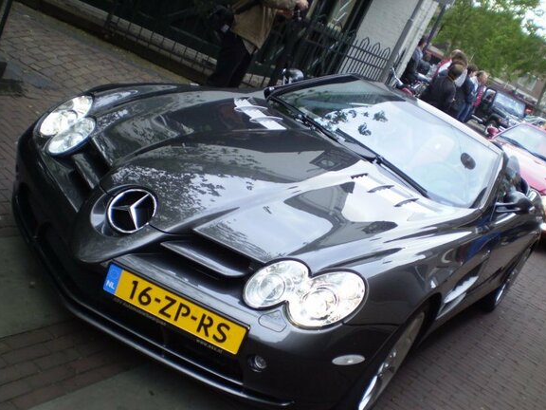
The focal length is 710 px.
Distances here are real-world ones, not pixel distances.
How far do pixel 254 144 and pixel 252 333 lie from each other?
4.24ft

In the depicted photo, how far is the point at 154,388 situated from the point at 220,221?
2.61 ft

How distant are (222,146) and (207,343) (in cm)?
117

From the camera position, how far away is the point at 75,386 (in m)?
2.91

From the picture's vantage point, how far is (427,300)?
332 centimetres

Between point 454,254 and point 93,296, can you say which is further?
point 454,254

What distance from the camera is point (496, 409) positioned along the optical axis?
4.30m

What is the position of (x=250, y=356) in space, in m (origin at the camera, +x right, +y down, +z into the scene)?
(-0.09, 0.58, 2.74)

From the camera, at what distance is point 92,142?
349 cm

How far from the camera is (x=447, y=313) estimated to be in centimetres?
395

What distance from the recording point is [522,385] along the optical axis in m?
4.85

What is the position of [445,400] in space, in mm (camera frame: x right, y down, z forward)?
(1020, 1148, 4161)

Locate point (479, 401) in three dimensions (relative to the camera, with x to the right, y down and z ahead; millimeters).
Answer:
(1262, 1204, 4318)

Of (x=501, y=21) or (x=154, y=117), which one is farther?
(x=501, y=21)

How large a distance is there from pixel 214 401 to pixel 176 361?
14.9 inches

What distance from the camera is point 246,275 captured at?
2.84 meters

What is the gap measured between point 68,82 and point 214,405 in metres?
4.91

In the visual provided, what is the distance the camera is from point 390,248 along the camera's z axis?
3.14 meters

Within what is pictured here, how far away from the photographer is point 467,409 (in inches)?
164

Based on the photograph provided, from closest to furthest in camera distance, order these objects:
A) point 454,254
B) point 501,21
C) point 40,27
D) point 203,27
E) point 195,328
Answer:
1. point 195,328
2. point 454,254
3. point 40,27
4. point 203,27
5. point 501,21

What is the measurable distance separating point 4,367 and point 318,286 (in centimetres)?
129

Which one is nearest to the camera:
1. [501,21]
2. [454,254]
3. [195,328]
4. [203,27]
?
[195,328]
